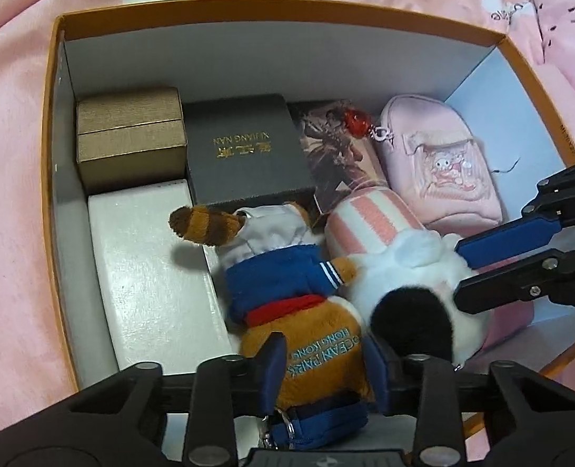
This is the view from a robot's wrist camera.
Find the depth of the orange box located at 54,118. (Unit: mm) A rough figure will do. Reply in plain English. Along the camera's viewing axis, the orange box located at 54,118 is 127mm out.
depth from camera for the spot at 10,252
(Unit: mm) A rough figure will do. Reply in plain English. As far as I can tell, the spot at 10,252 is 168mm from the camera.
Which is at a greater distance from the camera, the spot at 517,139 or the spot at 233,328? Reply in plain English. Comparing the spot at 517,139 with the spot at 233,328, the object at greater depth is the spot at 517,139.
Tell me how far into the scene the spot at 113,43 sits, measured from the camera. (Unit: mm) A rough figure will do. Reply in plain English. The depth of the spot at 113,43 is 155mm.
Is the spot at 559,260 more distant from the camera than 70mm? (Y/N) Y
